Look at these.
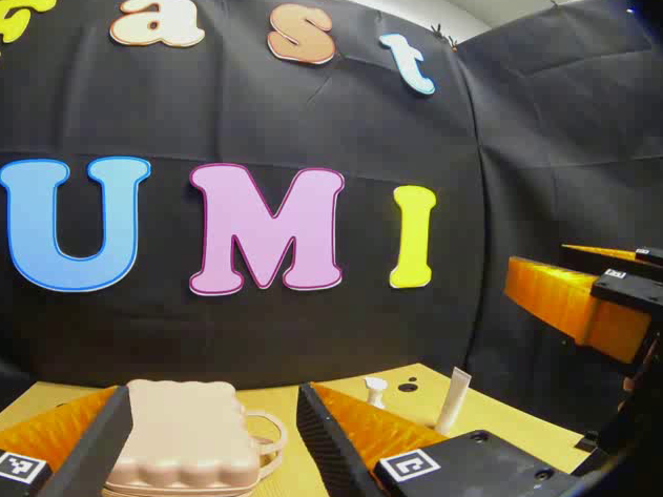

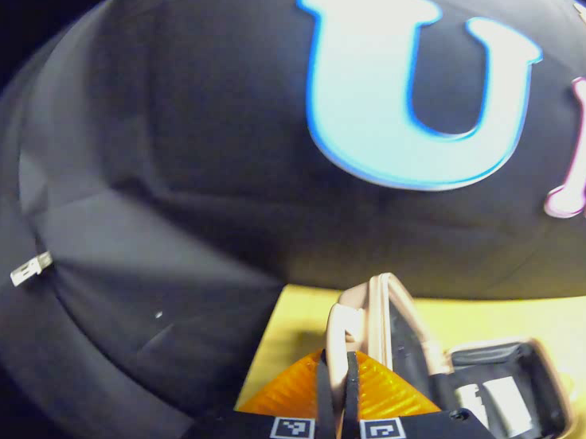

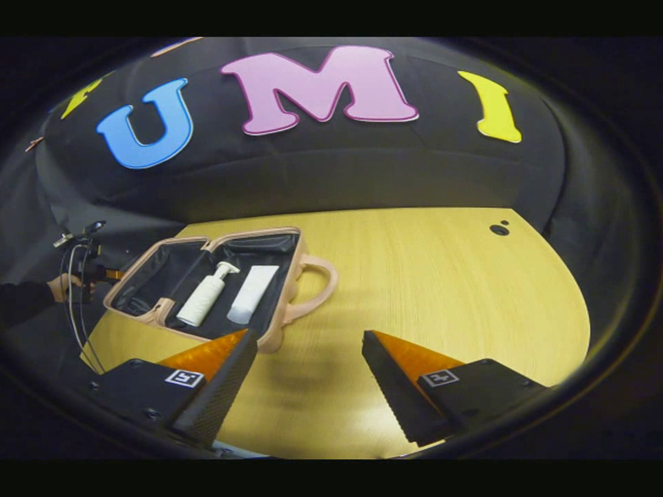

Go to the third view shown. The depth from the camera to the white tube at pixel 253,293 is 336 mm.
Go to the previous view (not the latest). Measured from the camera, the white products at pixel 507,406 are 205 mm away.
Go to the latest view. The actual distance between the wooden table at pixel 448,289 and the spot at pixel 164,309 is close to 528 mm.
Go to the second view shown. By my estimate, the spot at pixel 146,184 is 351 mm from the camera.
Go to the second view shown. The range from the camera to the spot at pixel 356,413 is 63 mm.
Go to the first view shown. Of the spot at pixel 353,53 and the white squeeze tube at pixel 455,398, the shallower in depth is the white squeeze tube at pixel 455,398.
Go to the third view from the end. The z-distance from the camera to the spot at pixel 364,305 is 905 mm.
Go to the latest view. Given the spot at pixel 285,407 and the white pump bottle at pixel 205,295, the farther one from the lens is the white pump bottle at pixel 205,295.
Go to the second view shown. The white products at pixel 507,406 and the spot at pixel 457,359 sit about 167 mm from each other.
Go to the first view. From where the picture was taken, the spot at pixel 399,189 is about 932 mm away.
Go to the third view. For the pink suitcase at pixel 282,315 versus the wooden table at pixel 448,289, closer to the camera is the pink suitcase.
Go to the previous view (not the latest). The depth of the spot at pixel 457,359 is 323 mm.
